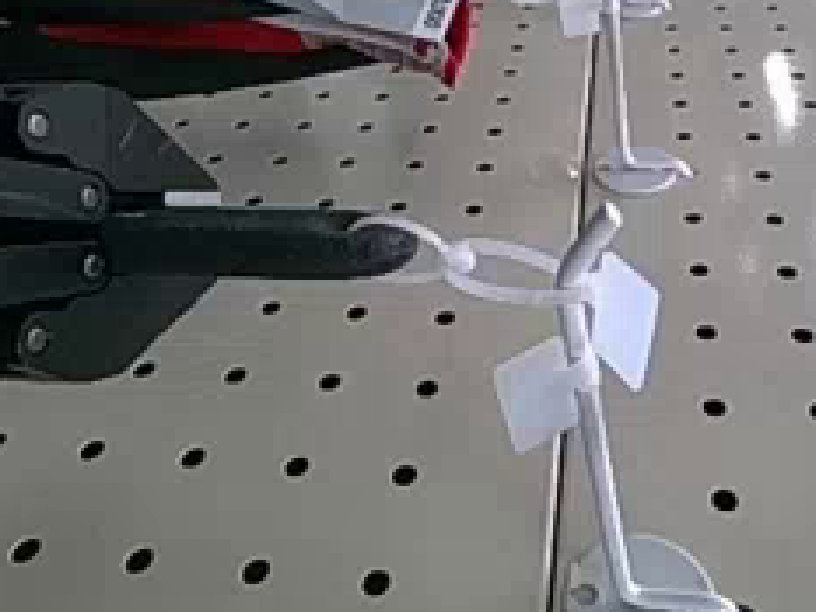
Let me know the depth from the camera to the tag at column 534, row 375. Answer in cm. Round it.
12 cm.
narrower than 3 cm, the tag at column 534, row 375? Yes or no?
Yes.
